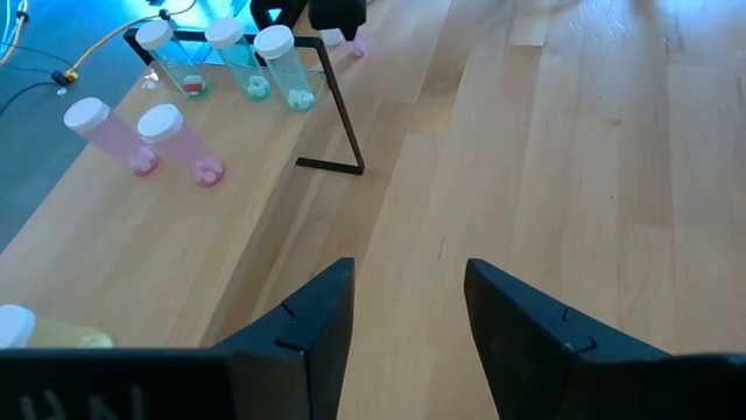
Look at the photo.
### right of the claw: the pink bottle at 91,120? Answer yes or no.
no

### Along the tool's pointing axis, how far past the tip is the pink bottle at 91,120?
16.2 cm

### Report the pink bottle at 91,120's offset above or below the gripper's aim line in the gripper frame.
up: 2.8 cm

